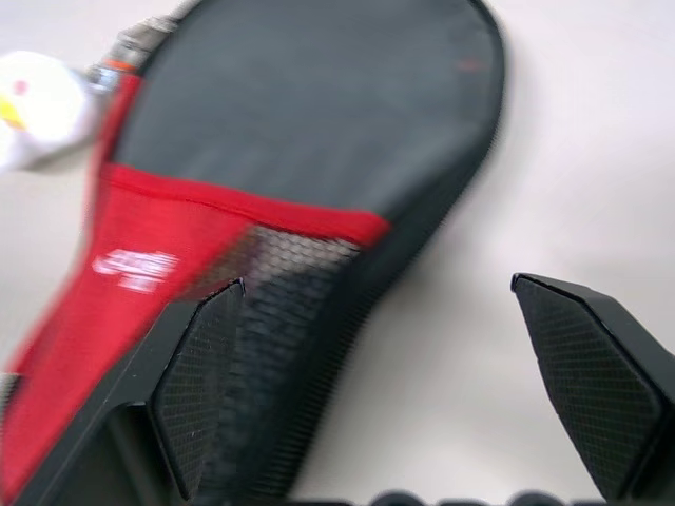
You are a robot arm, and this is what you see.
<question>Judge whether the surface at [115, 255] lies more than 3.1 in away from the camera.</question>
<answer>yes</answer>
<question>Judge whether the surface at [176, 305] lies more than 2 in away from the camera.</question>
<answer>yes</answer>
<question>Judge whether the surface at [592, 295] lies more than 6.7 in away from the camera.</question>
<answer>no</answer>
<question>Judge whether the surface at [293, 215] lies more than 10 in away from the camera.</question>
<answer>no</answer>
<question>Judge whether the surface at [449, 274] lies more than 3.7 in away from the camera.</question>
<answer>yes</answer>
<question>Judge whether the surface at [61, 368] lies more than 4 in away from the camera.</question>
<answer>yes</answer>
